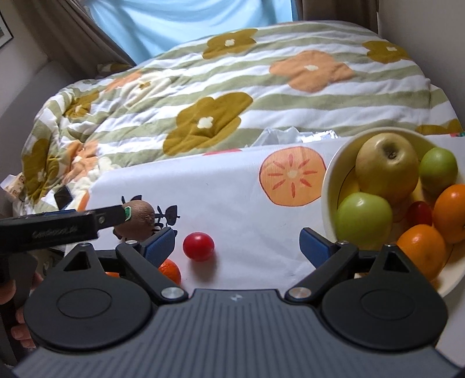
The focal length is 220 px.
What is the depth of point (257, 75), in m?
0.693
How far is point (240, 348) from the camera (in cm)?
3.7
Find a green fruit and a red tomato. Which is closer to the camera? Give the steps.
Green fruit: pixel (364, 217), depth ≈ 15.2 cm
Red tomato: pixel (197, 244), depth ≈ 21.2 cm
Comparison: 15.2 < 21.2
Closer: green fruit
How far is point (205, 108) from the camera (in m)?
0.668
